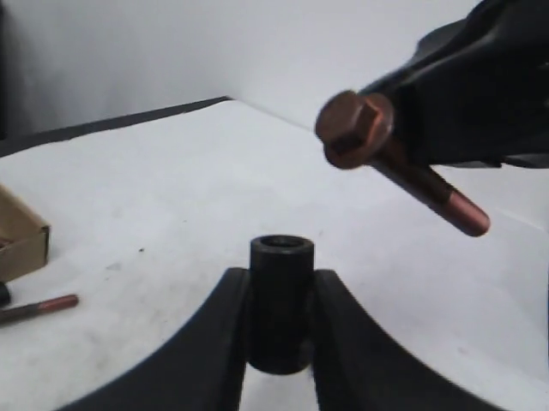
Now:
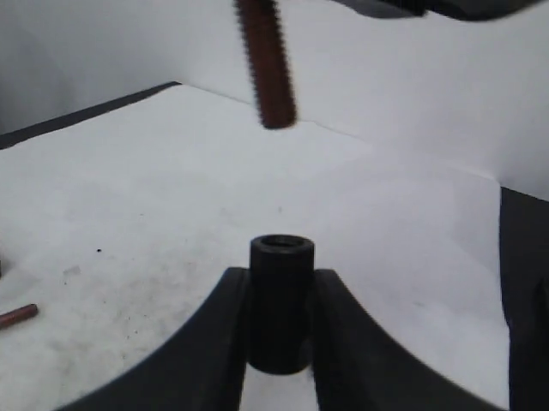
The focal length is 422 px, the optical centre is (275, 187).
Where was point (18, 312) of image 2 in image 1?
[60, 300]
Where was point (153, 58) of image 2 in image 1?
[208, 72]
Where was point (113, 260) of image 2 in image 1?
[154, 261]
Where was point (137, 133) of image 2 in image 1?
[187, 141]
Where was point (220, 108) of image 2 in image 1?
[267, 126]
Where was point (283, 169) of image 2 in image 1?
[326, 192]
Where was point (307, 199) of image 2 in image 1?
[348, 224]
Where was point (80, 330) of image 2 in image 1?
[117, 325]
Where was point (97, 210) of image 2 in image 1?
[143, 210]
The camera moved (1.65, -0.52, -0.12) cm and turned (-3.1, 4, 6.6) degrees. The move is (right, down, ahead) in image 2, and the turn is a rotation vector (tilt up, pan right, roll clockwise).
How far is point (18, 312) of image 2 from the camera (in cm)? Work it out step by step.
In image 1: (60, 300)
Lens distortion: small
With the camera's turn undone = (60, 300) rotated by (3.1, -4, -6.6) degrees = (39, 306)
Parallax in x = 39 - 18 = 21 px
Pixels from centre = 39 - 275 = -236 px
Depth = (focal length · move right - pixels from centre · move ahead) / parallax = (422 · 1.65 - (-236) · (-0.12)) / 21 = (696.3 - 28.32) / 21 = 667.98 / 21 = 31.8 cm
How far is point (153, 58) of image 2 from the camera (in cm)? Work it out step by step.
In image 1: (208, 72)
Lens distortion: small
With the camera's turn undone = (208, 72) rotated by (3.1, -4, -6.6) degrees = (162, 56)
Parallax in x = 162 - 153 = 9 px, too small to triangulate
Estimated depth ≈ 83.1 cm
